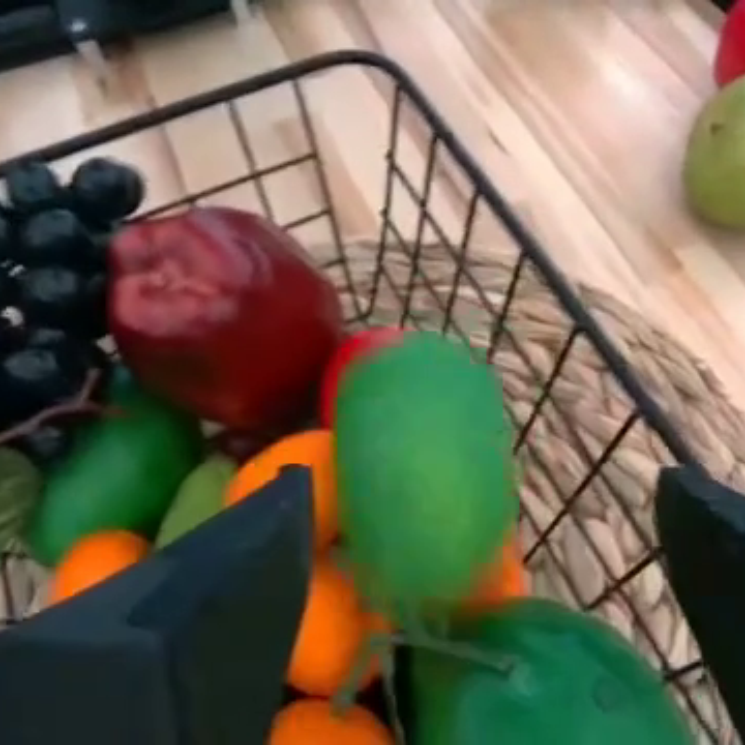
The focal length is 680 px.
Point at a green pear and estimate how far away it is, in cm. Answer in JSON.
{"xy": [421, 466], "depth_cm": 15.0}
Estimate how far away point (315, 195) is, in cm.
38.8
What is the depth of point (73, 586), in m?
0.198
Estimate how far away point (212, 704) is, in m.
0.067
